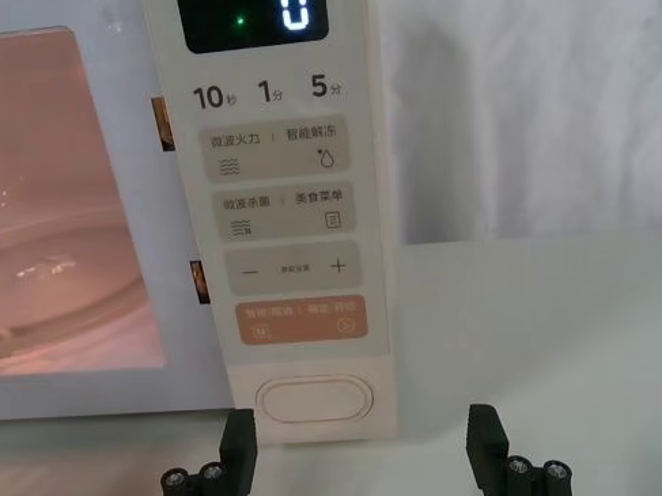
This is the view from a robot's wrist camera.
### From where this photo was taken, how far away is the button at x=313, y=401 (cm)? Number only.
26.5

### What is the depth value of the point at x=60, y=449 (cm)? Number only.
31.0

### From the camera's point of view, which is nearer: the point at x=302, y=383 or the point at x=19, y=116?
point at x=302, y=383

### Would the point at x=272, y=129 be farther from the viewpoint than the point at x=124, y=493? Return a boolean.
false

